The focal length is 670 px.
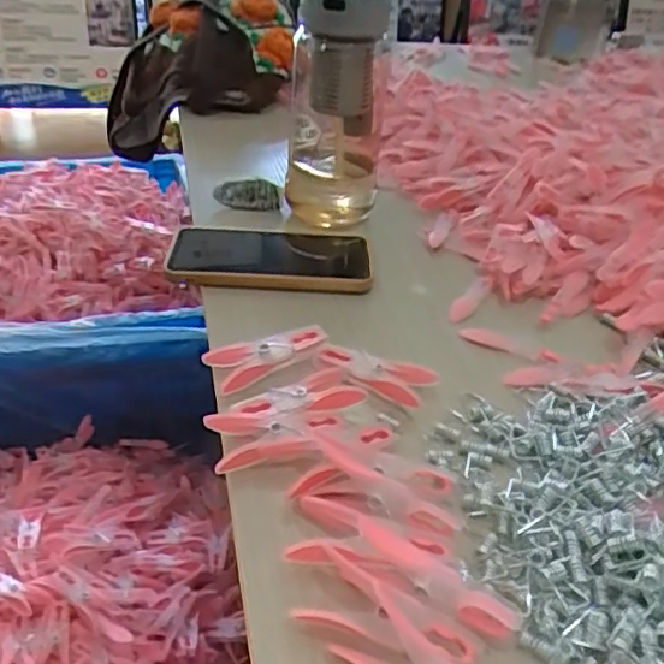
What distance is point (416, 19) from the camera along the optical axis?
2414 mm

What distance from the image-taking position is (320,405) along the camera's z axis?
0.391 meters

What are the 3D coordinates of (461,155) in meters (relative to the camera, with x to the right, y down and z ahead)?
(0.130, -0.177, 0.677)

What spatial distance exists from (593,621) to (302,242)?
0.384 meters

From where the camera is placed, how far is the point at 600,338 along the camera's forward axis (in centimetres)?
49.1

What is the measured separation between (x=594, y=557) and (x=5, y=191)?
1290 mm

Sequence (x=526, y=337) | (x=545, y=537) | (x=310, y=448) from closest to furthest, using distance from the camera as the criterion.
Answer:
(x=545, y=537)
(x=310, y=448)
(x=526, y=337)

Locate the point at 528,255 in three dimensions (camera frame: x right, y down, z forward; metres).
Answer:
(0.157, -0.061, 0.538)

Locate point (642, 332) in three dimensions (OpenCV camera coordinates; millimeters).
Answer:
(220, 0, 478)

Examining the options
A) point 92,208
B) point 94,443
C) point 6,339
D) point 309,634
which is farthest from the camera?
point 92,208

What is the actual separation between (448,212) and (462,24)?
81.44 inches

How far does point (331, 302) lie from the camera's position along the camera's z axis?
521 mm

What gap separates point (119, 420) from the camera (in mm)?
1029

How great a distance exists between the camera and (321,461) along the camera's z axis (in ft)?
1.167

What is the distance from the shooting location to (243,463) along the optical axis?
14.24 inches

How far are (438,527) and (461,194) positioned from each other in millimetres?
380

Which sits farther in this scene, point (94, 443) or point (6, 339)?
point (94, 443)

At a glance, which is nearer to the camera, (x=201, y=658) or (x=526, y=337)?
(x=526, y=337)

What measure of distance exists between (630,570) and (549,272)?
10.64 inches

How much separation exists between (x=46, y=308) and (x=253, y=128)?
0.509 metres

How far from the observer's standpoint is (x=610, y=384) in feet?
1.372

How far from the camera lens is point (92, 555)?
0.749m

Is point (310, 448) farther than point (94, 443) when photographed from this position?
No
